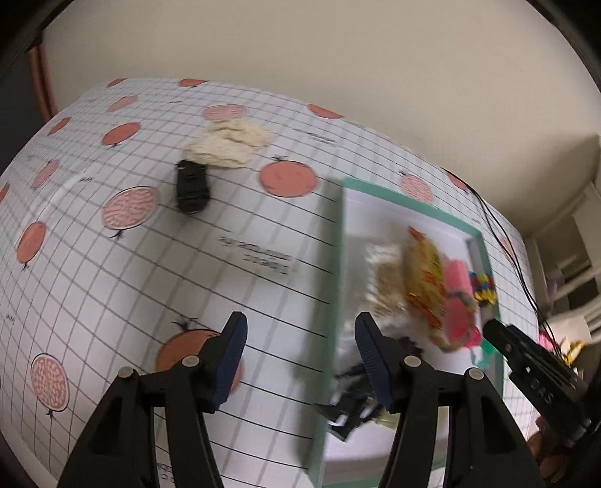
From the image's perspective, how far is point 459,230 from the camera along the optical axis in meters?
0.271

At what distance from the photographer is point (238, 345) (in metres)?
0.096

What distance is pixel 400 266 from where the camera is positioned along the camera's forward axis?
19.2cm

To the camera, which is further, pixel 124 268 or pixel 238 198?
pixel 238 198

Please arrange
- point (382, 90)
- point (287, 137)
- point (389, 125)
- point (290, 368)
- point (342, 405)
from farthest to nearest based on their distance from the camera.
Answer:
point (389, 125) → point (382, 90) → point (287, 137) → point (290, 368) → point (342, 405)

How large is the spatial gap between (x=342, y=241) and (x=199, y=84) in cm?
43.7

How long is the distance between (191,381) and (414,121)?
49.1cm

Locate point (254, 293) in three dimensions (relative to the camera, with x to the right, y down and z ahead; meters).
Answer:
(-0.037, 0.029, 0.187)

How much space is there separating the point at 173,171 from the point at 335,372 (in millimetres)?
261

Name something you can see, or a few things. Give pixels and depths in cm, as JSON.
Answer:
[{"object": "open tablecloth", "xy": [112, 281], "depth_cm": 15.8}, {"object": "small black toy car", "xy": [192, 187], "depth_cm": 19.2}, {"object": "crumpled cream cloth", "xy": [229, 142], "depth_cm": 20.4}]

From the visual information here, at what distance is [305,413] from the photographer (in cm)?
15.1

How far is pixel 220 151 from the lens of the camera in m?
0.196

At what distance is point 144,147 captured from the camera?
23.5cm

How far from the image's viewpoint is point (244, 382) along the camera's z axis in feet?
0.504

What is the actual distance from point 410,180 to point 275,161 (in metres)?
0.209

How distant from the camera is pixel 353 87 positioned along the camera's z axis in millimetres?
328

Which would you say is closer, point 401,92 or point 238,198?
point 238,198

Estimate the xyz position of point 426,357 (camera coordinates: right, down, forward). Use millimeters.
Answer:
(127, 99, 190)
